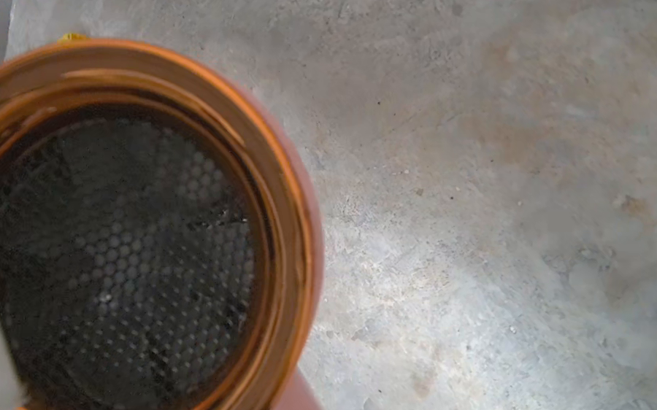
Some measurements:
Query: the depth at the spot at 635,59 in cm? Return JSON.
Result: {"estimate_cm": 21.1}
Query: the depth at the spot at 642,142 in cm? Return JSON.
Result: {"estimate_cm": 21.1}
Query: the depth at the spot at 521,185 in cm? Return JSON.
Result: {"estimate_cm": 23.6}
Query: the depth at the spot at 408,148 in cm? Return JSON.
Result: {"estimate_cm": 26.6}
Query: the depth at the spot at 354,128 in cm? Return JSON.
Result: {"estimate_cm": 28.4}
Query: the depth at the spot at 201,103 in cm? Return JSON.
Result: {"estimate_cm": 8.6}
Query: I want to know how far the spot at 525,363 is from the camera. [cm] Return JSON.
Result: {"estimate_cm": 23.8}
